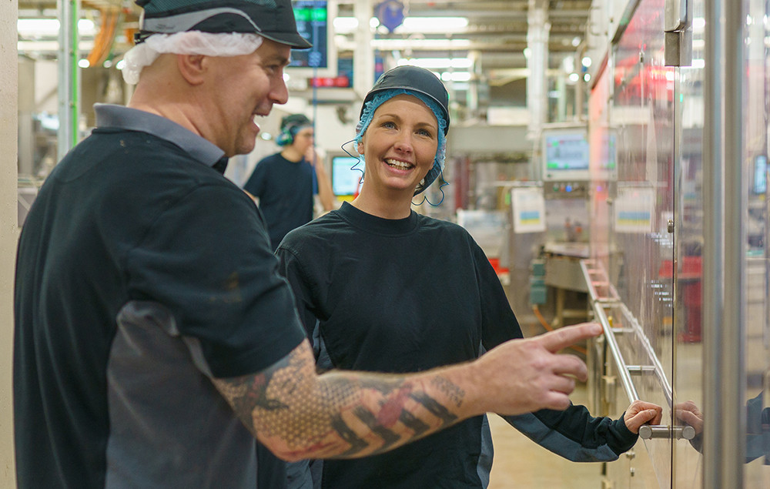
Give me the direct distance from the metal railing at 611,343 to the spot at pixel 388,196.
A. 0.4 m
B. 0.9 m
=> B
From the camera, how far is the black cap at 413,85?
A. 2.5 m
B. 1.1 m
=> A
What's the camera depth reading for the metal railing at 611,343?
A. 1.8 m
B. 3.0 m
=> B
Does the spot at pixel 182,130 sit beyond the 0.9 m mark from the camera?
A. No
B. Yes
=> B
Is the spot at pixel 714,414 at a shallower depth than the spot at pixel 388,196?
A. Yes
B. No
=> A
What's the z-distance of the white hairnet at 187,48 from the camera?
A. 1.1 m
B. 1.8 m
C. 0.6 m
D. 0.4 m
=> B
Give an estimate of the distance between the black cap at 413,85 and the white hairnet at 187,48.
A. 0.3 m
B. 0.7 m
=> B
